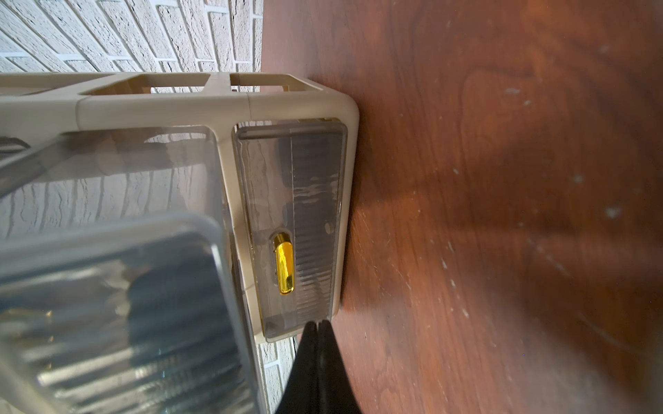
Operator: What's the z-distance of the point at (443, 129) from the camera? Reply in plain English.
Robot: The distance from the camera to the point at (443, 129) is 0.087 m.
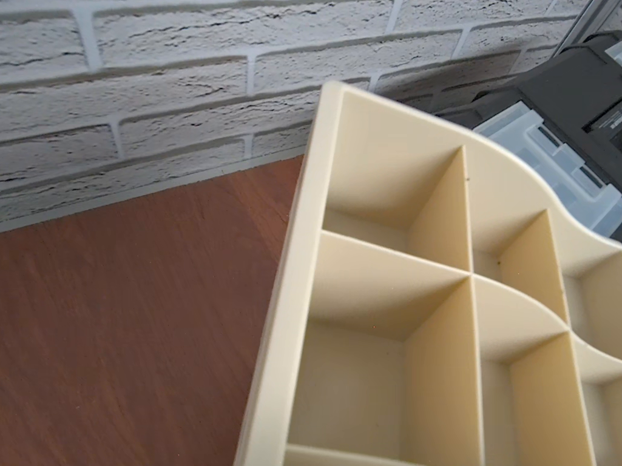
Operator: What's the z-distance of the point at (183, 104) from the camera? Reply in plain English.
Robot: The distance from the camera to the point at (183, 104) is 0.421 m.
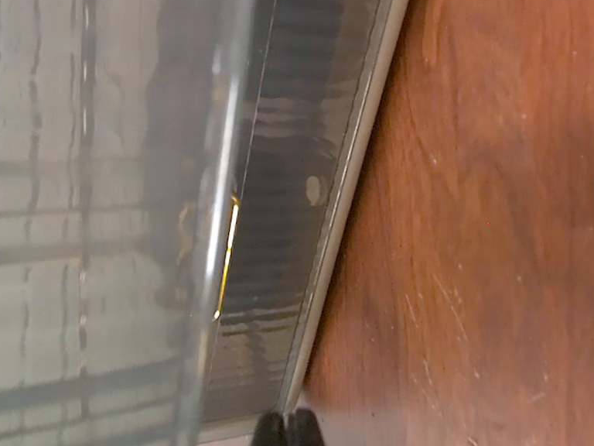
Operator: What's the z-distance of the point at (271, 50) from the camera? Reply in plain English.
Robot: The distance from the camera to the point at (271, 50) is 0.138 m.
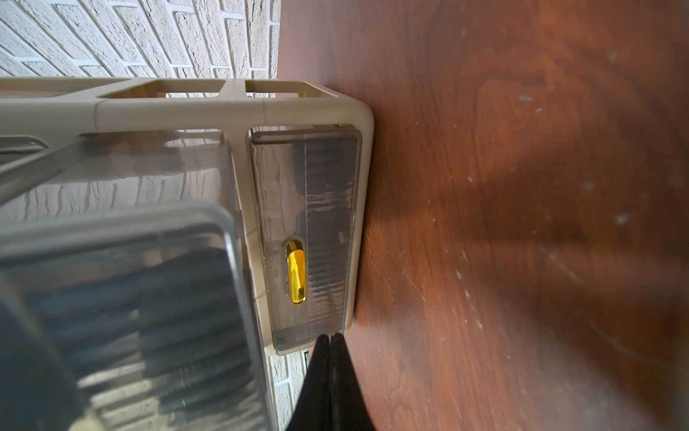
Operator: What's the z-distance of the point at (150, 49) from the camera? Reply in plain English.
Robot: The distance from the camera to the point at (150, 49) is 0.511 m.
